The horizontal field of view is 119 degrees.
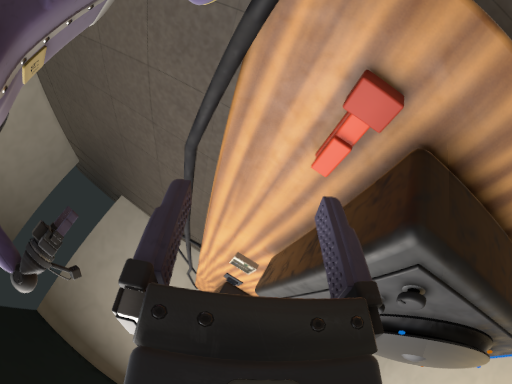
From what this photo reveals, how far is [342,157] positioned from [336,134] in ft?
0.09

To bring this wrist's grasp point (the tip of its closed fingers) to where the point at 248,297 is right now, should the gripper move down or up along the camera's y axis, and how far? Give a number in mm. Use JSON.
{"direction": "down", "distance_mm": 26}

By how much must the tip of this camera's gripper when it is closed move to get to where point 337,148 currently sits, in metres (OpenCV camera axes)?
(0.094, -0.054, 0.139)

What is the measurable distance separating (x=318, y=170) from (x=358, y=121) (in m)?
0.09

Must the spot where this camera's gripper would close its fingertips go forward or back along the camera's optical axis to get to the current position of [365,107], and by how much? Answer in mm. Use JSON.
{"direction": "forward", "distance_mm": 88}

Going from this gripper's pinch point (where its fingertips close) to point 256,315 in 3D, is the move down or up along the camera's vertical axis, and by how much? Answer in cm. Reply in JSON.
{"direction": "down", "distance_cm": 3.0}

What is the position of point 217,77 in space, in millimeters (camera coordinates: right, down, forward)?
(-51, -151, 297)

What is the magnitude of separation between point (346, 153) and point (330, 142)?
0.074 feet

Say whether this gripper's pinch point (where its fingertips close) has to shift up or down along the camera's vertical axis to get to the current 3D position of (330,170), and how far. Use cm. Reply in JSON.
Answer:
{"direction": "up", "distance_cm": 3.1}

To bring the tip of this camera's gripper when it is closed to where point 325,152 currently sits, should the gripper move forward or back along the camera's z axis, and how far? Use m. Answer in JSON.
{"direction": "forward", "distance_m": 0.153}

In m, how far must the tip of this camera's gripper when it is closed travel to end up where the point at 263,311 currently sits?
0.07

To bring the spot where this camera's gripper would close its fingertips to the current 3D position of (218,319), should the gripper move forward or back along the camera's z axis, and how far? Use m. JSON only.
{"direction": "back", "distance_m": 0.071}

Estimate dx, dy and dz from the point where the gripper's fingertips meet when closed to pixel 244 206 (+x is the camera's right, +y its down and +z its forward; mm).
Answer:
(-26, 29, 430)

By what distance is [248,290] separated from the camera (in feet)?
4.29

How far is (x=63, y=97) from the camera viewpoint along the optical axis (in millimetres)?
2635

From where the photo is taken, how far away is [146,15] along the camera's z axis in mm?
1093

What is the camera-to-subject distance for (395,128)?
9.51 inches

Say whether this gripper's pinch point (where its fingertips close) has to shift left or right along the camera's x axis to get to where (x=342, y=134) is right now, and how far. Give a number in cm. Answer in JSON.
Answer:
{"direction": "right", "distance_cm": 9.7}

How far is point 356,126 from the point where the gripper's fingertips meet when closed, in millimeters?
173

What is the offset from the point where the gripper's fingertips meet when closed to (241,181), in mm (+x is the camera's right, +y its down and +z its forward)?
(-29, -25, 357)
